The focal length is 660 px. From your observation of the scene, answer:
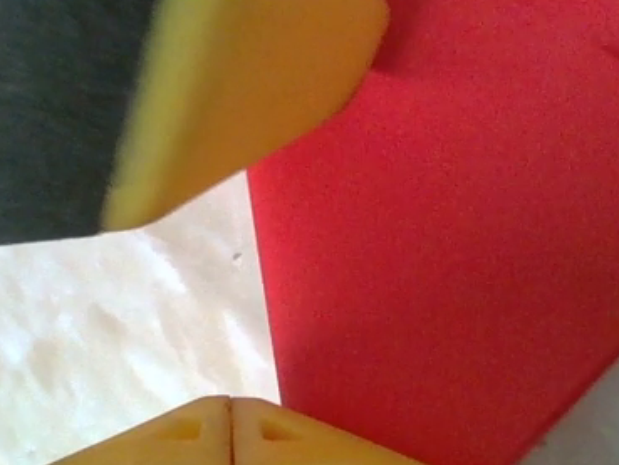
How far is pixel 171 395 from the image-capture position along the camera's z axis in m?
0.133

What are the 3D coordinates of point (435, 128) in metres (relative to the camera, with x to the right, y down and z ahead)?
(0.017, -0.014, 0.090)

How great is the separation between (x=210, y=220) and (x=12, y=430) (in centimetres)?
9.9

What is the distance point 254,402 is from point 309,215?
2.9cm

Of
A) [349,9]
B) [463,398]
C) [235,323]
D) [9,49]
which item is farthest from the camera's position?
[235,323]

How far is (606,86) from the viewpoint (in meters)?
0.079

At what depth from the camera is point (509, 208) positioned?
0.088m

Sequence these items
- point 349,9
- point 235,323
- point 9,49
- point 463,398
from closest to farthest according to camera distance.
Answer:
1. point 9,49
2. point 349,9
3. point 463,398
4. point 235,323

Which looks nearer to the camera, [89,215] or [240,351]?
[89,215]

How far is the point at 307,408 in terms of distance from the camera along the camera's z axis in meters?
0.111

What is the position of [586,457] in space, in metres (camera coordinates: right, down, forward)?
(0.035, 0.029, 0.092)

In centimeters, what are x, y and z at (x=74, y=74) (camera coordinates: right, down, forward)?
(-2.0, -1.3, 5.3)

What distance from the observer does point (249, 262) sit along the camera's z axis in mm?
114

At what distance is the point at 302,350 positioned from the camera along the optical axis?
109 mm

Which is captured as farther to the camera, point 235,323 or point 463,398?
point 235,323

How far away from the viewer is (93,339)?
0.143 m

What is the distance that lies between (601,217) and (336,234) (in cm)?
3.6

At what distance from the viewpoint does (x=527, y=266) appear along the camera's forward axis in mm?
88

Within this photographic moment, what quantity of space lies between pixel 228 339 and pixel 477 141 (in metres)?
0.058

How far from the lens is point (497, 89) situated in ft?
0.279

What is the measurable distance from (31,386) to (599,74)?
0.472 ft

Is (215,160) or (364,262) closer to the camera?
(215,160)
